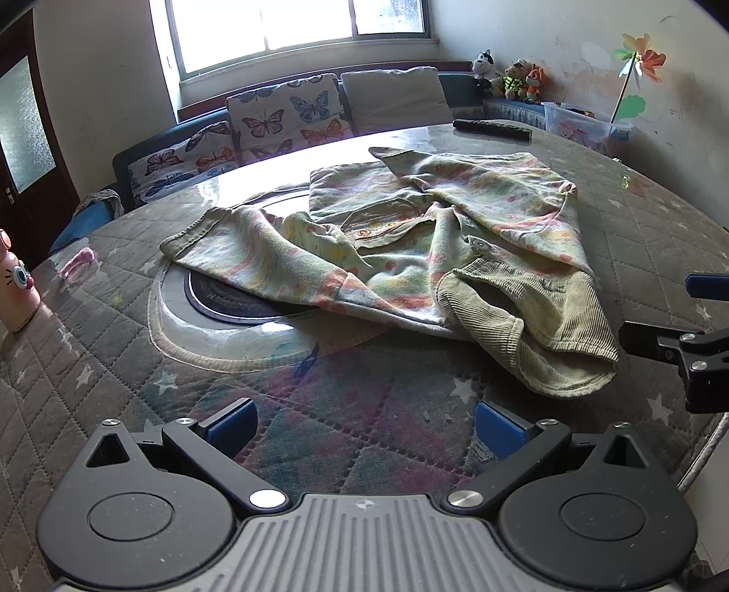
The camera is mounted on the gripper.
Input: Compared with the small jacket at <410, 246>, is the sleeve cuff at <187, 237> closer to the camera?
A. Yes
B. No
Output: B
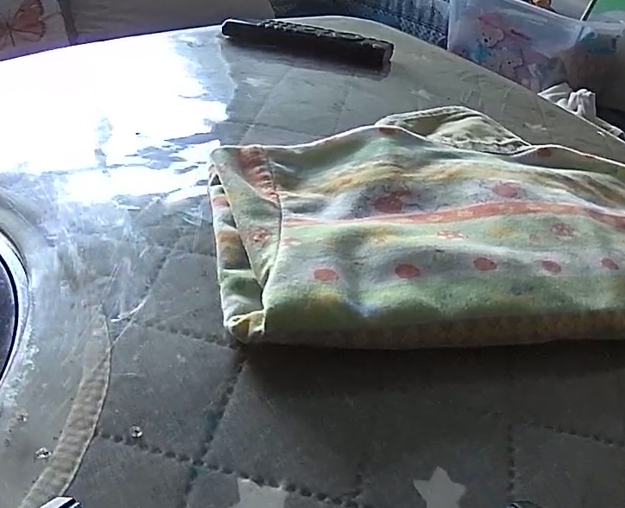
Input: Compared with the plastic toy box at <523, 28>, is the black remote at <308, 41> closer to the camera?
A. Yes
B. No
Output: A
